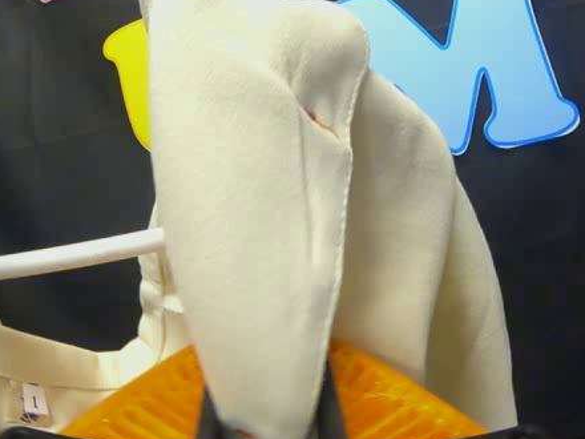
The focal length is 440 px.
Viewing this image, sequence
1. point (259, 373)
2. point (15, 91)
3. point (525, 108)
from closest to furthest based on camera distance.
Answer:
point (259, 373), point (525, 108), point (15, 91)

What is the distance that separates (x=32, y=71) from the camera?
68.7cm

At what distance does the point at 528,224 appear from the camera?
59.5 centimetres

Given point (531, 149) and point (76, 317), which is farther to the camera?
point (76, 317)

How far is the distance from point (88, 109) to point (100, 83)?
0.06 metres

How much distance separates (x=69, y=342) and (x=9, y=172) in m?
0.44

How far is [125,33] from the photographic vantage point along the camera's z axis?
25.60 inches

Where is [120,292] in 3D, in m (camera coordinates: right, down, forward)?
(-0.331, 0.170, 0.777)

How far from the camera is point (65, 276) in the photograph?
781 millimetres

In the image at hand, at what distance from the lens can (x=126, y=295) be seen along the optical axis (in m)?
0.78

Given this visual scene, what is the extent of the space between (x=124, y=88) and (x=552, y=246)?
0.79m

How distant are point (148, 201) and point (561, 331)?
79.6 centimetres

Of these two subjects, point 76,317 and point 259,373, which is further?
point 76,317

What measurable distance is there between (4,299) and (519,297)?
1046mm

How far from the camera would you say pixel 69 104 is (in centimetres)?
69.8

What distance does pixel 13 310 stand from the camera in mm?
816

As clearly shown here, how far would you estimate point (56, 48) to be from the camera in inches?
26.59

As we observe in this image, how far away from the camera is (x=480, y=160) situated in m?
0.58

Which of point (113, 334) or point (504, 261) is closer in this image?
point (504, 261)

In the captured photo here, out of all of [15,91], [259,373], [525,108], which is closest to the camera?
[259,373]

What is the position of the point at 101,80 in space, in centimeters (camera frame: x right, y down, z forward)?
(-35.1, -27.9, 68.4)

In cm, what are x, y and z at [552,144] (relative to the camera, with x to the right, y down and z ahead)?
(39.4, -11.2, 54.8)

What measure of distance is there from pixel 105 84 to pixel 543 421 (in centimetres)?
118.2
